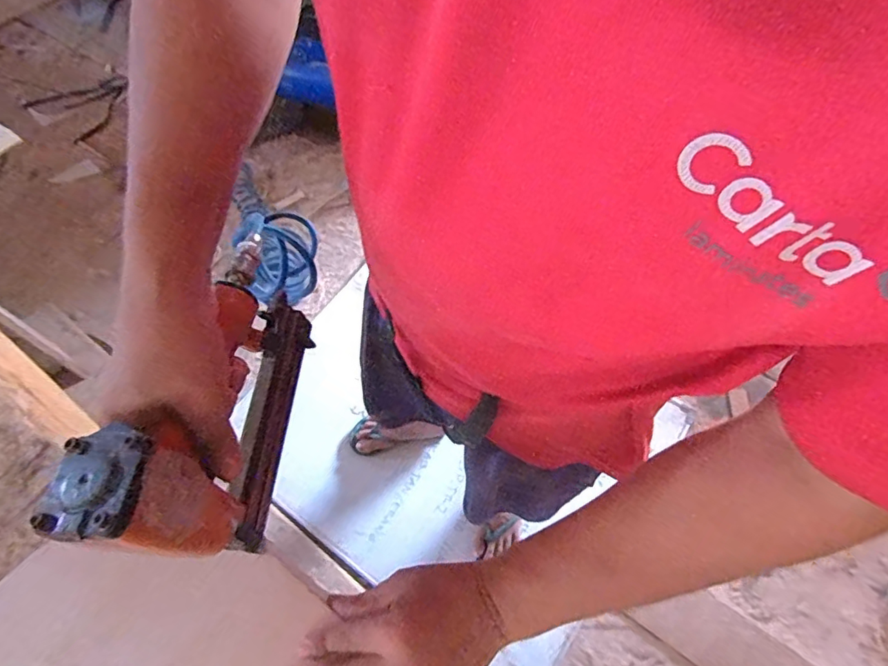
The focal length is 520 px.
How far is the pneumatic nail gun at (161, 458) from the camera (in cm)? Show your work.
Edge pixels: (261, 227), (178, 555)
Actual size ≈ 25.1 cm
Size in the image = √((261 - 178)² + (555 - 227)²) = 338 px
Distance from the camera = focal length × actual size / size in the image = 520 × 25.1 / 338 = 38.6 cm
